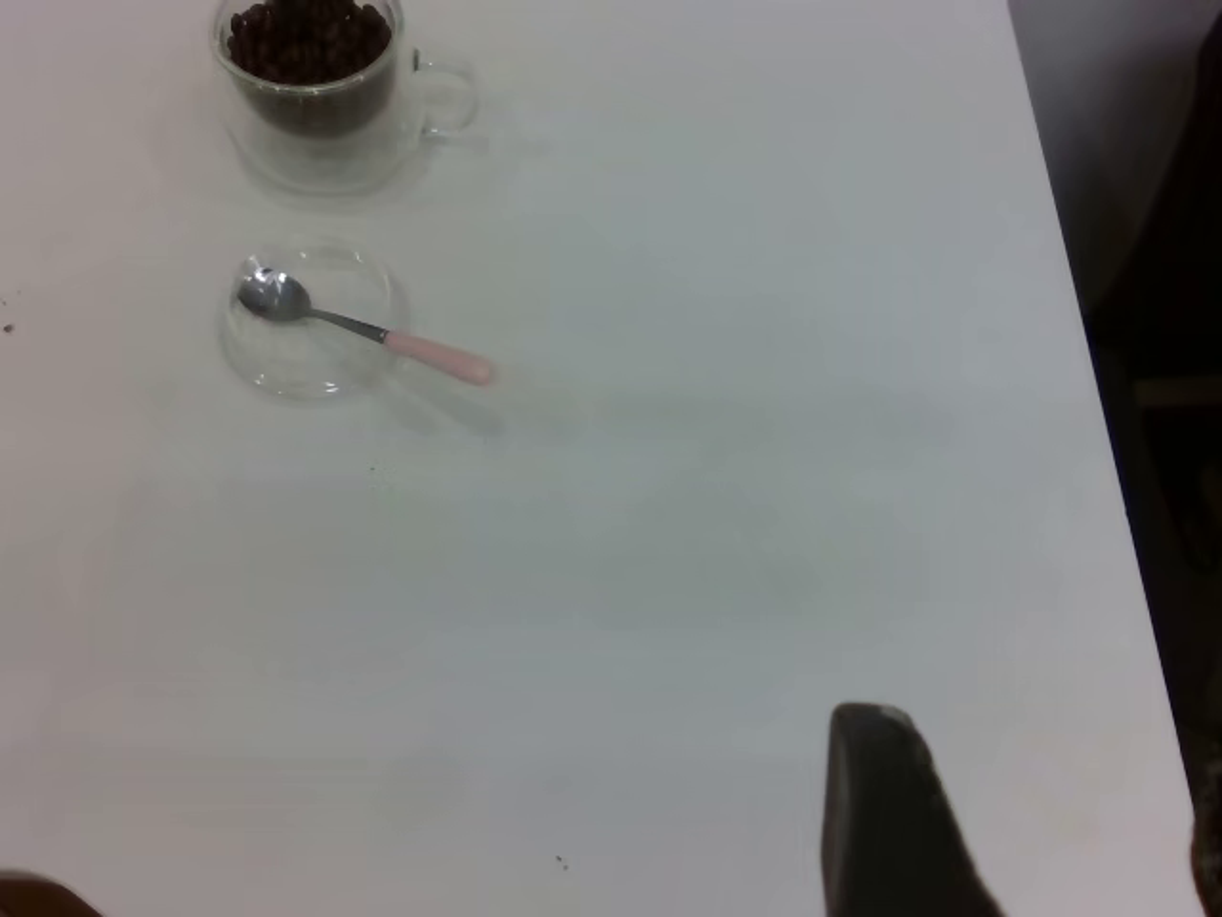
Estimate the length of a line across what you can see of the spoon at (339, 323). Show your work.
Physical size ≈ 12.8 cm
Edge pixels: (241, 282), (483, 385)
Size in pixels = √((483 - 241)² + (385 - 282)²) = 263 px
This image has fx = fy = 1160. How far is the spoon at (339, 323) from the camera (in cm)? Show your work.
Depth = focal length · physical size / size in pixels = 1160 · 12.8 / 263 = 56.5 cm
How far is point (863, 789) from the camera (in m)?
0.104
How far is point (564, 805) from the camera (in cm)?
45.2
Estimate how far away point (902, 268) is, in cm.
58.7
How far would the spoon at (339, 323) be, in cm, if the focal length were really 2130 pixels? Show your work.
Depth = focal length · physical size / size in pixels = 2130 · 12.8 / 263 = 103.7 cm
